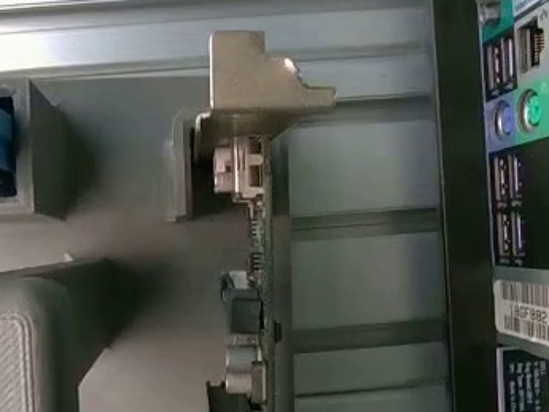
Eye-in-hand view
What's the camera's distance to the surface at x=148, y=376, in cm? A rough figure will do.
around 21 cm
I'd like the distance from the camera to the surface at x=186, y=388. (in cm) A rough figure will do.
around 21 cm
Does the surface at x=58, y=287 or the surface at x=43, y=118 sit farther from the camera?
the surface at x=43, y=118
